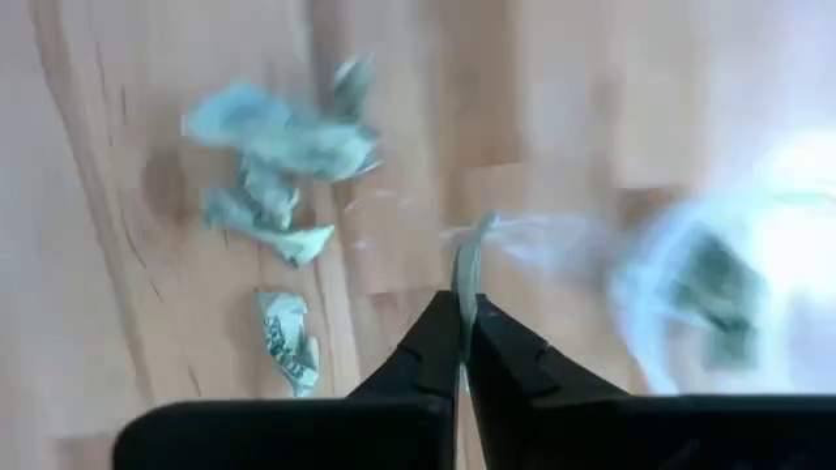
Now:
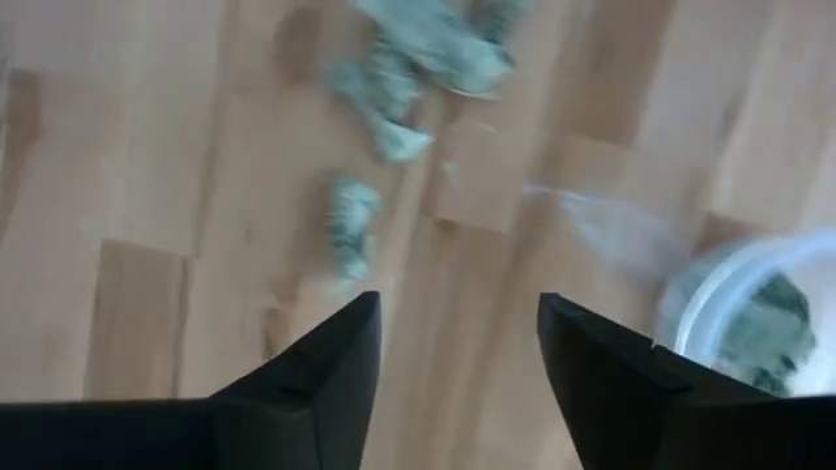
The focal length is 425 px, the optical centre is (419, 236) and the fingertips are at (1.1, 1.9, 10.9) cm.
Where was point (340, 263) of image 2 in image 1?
[290, 377]
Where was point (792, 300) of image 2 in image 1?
[727, 255]
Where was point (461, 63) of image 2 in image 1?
[328, 152]
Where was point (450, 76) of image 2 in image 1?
[320, 172]
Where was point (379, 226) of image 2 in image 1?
[314, 327]
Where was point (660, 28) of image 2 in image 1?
[512, 37]
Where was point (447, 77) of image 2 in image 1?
[319, 174]
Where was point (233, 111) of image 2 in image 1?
[130, 271]
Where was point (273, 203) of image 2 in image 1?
[205, 343]
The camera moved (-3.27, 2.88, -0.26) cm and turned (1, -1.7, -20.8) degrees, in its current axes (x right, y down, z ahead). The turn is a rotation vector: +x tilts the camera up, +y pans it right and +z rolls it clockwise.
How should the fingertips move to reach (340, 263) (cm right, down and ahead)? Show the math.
Match in image 1: (290, 377)
Lens distortion: small
Without the rotation = (290, 377) rotated by (-1, 1.7, 20.8) degrees = (260, 331)
Disparity in x = 260 − 340 = -80 px
Pixels from centre = 260 − 419 = -159 px
Depth = (focal length × move right − pixels from centre × move ahead) / disparity = (425 × (-3.27) − (-159) × (-0.26)) / (-80) = (-1389.75 − 41.34) / (-80) = -1431.09 / (-80) = 17.9 cm
Right of the camera = (x − centre x) × depth / focal length = (340 − 419) × 17.9 / 425 = -3.3 cm
Down from the camera = (y − centre y) × depth / focal length = (263 − 236) × 17.9 / 425 = 1.1 cm
Offset = (right, down, depth) − fingertips = (-3.3, 1.1, 17.9) − (1.1, 1.9, 10.9) = (-4.4, -0.8, 7.0) cm
Would the fingertips close on that exact spot? no
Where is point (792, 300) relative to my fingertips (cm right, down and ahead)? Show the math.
Match in image 1: (727, 255)
Lens distortion: small
Without the rotation = (727, 255) rotated by (-1, 1.7, 20.8) degrees = (718, 376)
Disparity in y = 376 − 300 = 76 px
Pixels from centre = 376 − 236 = 140 px
Depth = (focal length × move down − pixels from centre × move ahead) / disparity = (425 × 2.88 − 140 × (-0.26)) / 76 = (1224 − (-36.4)) / 76 = 1260.4 / 76 = 16.6 cm
Right of the camera ≈ 14.8 cm
Down from the camera ≈ 2.5 cm
Offset = (right, down, depth) − fingertips = (14.8, 2.5, 16.6) − (1.1, 1.9, 10.9) = (13.7, 0.6, 5.7) cm
Would the fingertips close on that exact spot? no
